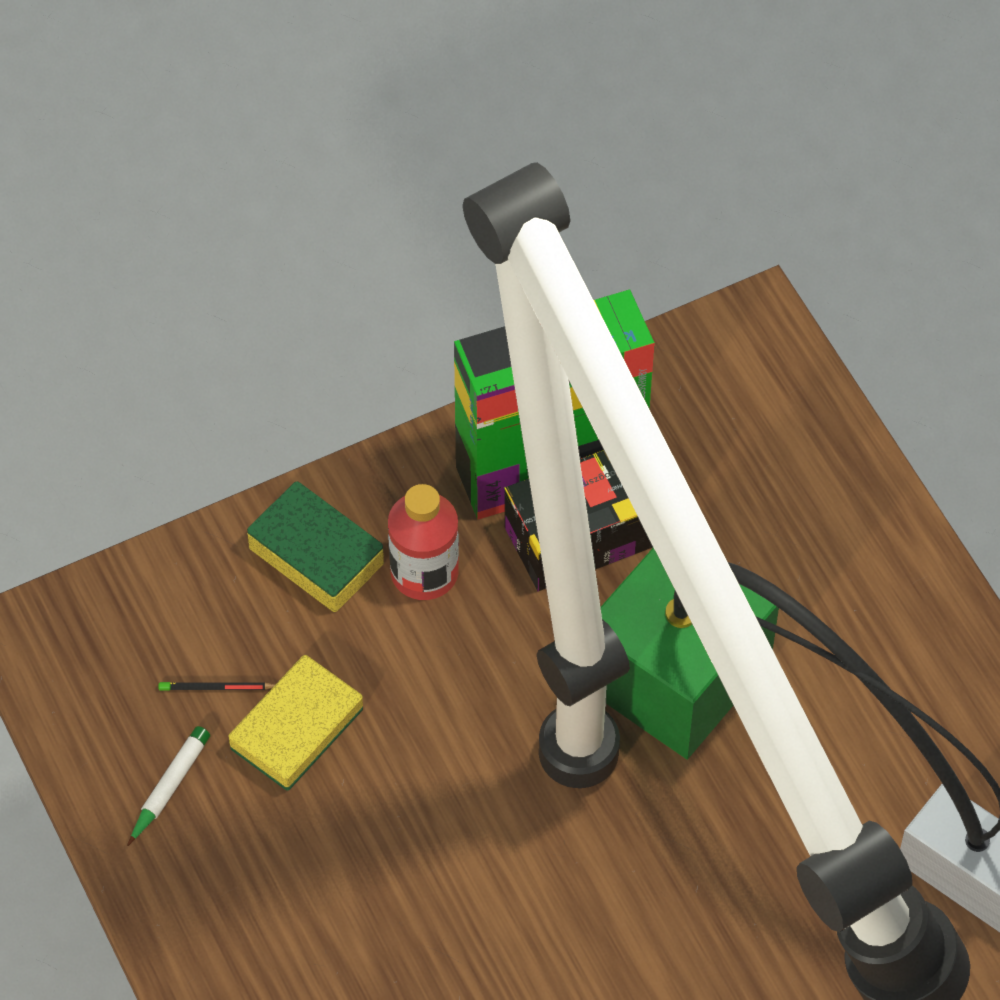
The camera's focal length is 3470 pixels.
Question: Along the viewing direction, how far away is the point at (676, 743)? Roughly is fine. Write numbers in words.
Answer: Three hundred centimetres.

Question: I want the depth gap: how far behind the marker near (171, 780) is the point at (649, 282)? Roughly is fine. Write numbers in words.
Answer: One hundred twenty-one centimetres.

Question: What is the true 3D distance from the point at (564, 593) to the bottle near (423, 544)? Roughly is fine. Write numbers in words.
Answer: Twenty-seven centimetres.

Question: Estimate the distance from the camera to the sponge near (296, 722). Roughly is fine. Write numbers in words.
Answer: Three hundred centimetres.

